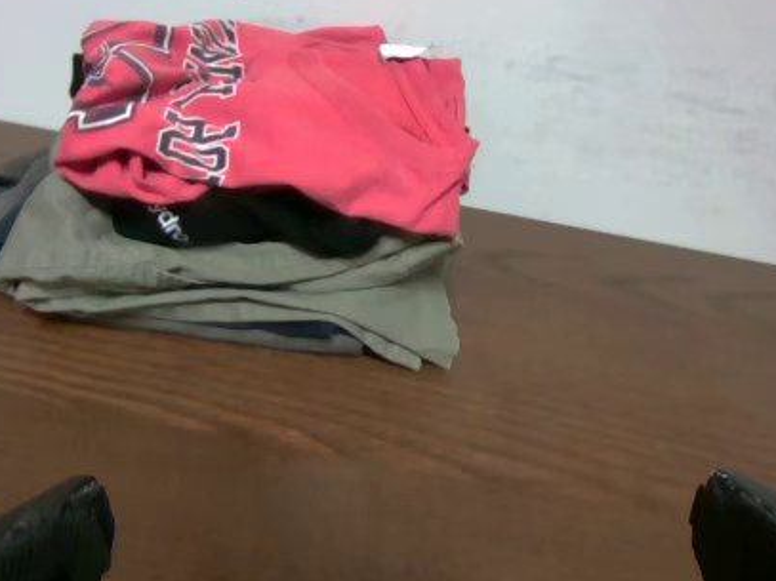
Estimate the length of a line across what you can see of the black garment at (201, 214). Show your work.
Physical size ≈ 16.7 cm
Edges: (100, 208), (388, 227)
Size in the image = √((388 − 100)² + (227 − 208)²) = 289 px
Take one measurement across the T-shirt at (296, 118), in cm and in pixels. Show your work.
Physical size ≈ 23.1 cm
Edges: (76, 95), (472, 138)
Size in the image = √((472 − 76)² + (138 − 95)²) = 398 px
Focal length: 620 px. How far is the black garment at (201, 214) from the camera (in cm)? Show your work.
Depth = focal length × physical size / size in the image = 620 × 16.7 / 289 = 35.8 cm
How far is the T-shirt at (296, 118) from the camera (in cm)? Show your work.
Depth = focal length × physical size / size in the image = 620 × 23.1 / 398 = 36.0 cm
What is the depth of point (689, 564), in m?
0.302
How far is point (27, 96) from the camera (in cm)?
61.2
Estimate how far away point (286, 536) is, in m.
0.278
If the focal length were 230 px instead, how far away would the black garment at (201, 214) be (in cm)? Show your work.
Depth = focal length × physical size / size in the image = 230 × 16.7 / 289 = 13.3 cm
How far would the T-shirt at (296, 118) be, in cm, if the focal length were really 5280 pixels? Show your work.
Depth = focal length × physical size / size in the image = 5280 × 23.1 / 398 = 306.5 cm
